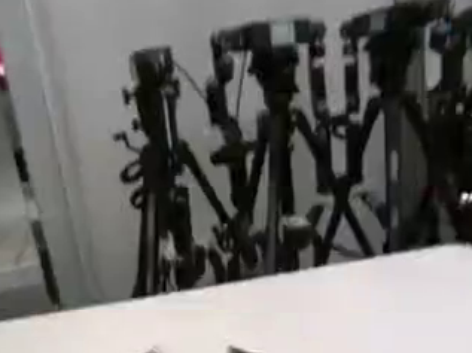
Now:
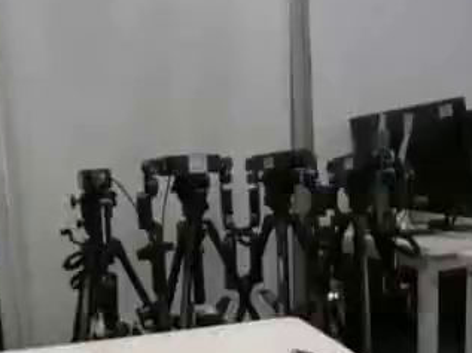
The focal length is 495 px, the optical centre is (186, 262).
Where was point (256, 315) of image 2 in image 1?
[356, 224]
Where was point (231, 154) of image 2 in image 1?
[322, 17]
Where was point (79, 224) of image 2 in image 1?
[135, 125]
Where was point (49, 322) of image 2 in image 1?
[110, 244]
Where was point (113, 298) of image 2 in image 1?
[185, 217]
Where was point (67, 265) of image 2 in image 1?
[125, 177]
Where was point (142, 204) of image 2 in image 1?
[213, 93]
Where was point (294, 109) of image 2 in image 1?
out of view
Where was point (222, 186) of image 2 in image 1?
[313, 62]
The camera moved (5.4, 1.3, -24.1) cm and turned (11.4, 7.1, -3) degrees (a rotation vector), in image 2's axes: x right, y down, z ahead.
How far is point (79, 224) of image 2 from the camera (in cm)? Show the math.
In image 1: (135, 125)
Lens distortion: small
Corrected for the turn = (135, 125) rotated by (-11.4, -7.1, 3) degrees = (79, 221)
Shift in y = 221 − 224 = -3 px, too small to triangulate
Depth ≈ 127.6 cm
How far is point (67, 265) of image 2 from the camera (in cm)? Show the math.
In image 1: (125, 177)
Lens distortion: small
Corrected for the turn = (125, 177) rotated by (-11.4, -7.1, 3) degrees = (65, 271)
Shift in y = 271 − 265 = 6 px, too small to triangulate
Depth ≈ 142.7 cm
